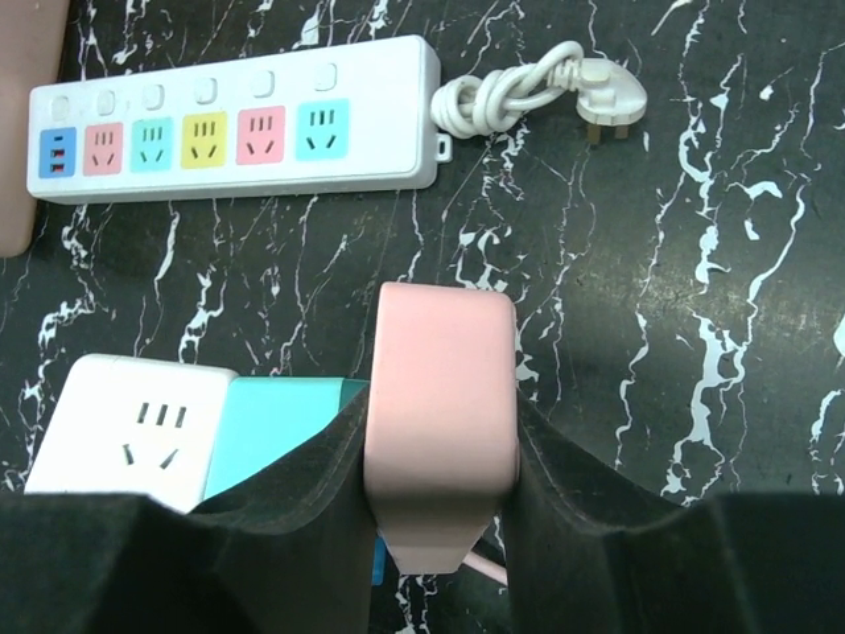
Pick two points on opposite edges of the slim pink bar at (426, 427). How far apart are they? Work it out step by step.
Actual span ≈ 2.8 cm
Edge pixels: (367, 427), (516, 427)
Apparent span = 516 - 367 = 149 px
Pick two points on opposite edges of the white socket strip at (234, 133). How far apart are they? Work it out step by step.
Actual span ≈ 8.2 cm
Edge pixels: (224, 62), (243, 196)
Apparent span = √((243 - 224)² + (196 - 62)²) = 135 px
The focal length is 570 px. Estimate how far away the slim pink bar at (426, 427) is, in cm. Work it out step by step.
Depth = focal length · actual span / apparent span = 570 · 2.8 / 149 = 10.7 cm
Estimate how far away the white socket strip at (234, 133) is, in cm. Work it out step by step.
Depth = focal length · actual span / apparent span = 570 · 8.2 / 135 = 34.6 cm
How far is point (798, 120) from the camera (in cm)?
27.6
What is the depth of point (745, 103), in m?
0.283
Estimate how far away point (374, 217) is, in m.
0.348
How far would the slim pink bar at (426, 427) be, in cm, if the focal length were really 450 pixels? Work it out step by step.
Depth = focal length · actual span / apparent span = 450 · 2.8 / 149 = 8.5 cm
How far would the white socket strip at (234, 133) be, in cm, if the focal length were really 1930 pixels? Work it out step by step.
Depth = focal length · actual span / apparent span = 1930 · 8.2 / 135 = 117.2 cm
